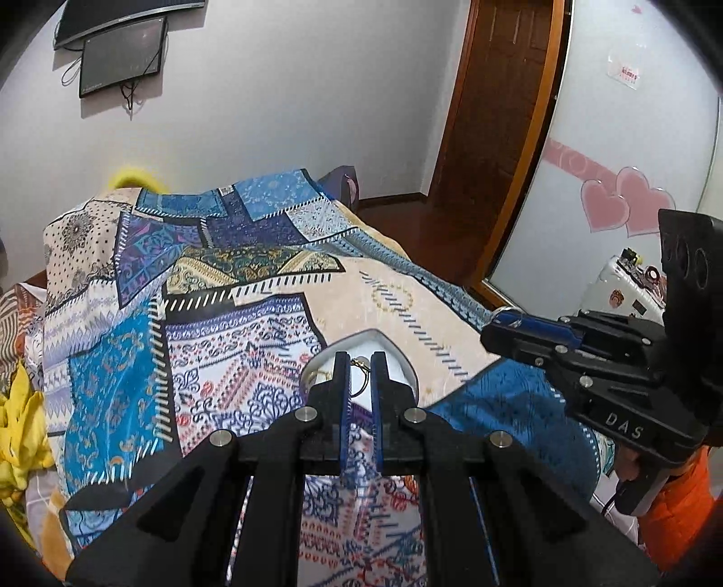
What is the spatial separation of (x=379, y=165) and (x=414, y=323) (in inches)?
68.07

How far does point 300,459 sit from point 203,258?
0.32m

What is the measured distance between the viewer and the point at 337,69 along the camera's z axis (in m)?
1.15

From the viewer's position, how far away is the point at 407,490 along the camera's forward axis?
17.4 cm

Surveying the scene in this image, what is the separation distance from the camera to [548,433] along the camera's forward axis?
20.1cm

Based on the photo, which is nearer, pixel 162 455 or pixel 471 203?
pixel 162 455

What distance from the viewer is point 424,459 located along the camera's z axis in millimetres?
63

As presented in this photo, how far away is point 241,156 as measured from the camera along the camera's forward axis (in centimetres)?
118.8

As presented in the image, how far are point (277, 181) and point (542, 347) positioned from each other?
0.74m

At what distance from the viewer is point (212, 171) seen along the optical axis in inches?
44.81

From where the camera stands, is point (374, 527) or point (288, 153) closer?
point (374, 527)

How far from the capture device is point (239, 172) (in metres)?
1.24

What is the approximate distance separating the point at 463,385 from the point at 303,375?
0.15m

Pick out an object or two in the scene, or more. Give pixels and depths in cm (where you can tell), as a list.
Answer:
- wooden door [502,136]: 144.1 cm
- patterned bedspread [226,325]: 26.9 cm
- thin gold ring [360,378]
- purple heart-shaped tin [402,368]: 23.8 cm

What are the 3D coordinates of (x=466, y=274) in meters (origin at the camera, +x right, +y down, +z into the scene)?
(0.616, -0.096, 1.558)

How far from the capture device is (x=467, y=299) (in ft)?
1.29

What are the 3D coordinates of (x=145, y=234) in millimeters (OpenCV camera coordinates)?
(-410, -108, 401)

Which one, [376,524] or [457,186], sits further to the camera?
[457,186]
